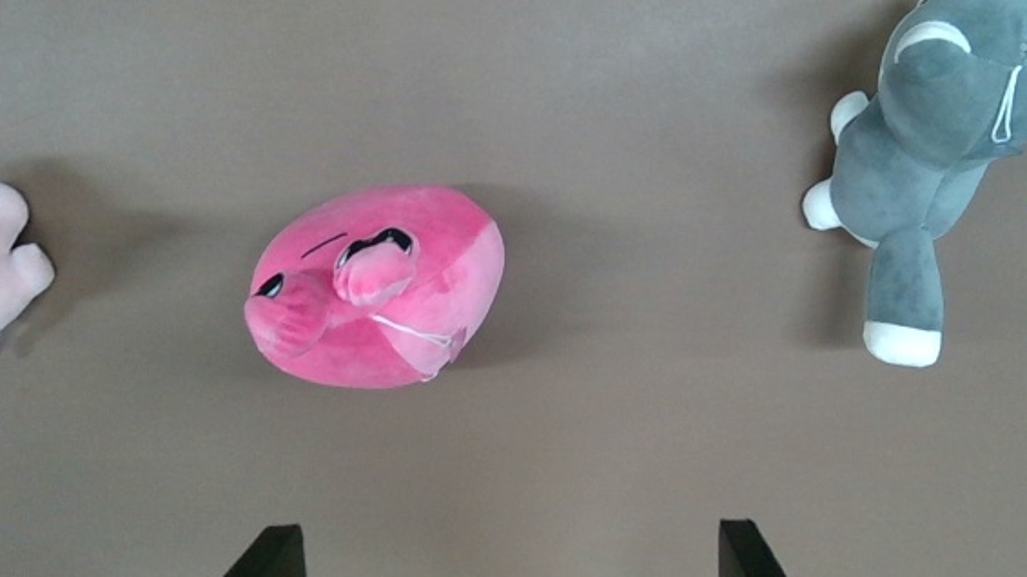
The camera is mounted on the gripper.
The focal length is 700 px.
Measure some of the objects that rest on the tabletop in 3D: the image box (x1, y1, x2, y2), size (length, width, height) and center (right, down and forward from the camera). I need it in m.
- pink plush toy: [245, 185, 504, 388]; [0.152, 0.132, 0.199]; [-0.084, -0.002, 0.496] m

